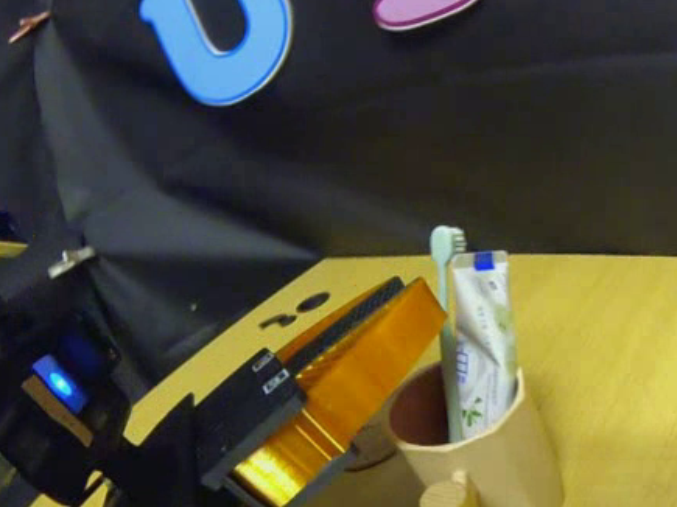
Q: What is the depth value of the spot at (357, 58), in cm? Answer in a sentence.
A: Along the camera's viewing axis, the spot at (357, 58) is 50.9 cm out.
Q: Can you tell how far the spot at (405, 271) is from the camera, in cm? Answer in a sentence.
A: The spot at (405, 271) lies at roughly 68.9 cm from the camera.
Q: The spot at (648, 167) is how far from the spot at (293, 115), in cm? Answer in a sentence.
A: The vector from the spot at (293, 115) to the spot at (648, 167) has a length of 43.3 cm.
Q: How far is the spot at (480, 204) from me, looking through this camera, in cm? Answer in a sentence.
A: Relative to the camera, the spot at (480, 204) sits at a depth of 54.3 cm.
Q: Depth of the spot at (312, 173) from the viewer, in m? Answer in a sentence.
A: The spot at (312, 173) appears at a camera distance of 0.695 m.
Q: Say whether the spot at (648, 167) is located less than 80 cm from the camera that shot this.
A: yes
